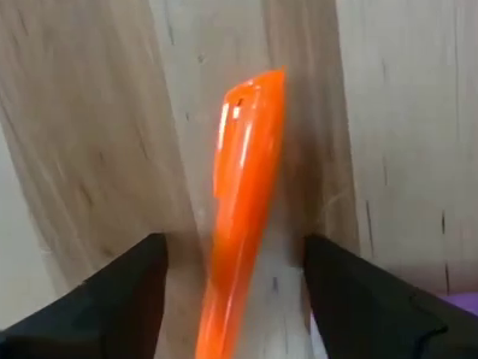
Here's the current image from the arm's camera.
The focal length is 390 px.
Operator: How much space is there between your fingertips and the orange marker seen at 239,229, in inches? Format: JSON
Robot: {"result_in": 0.8}
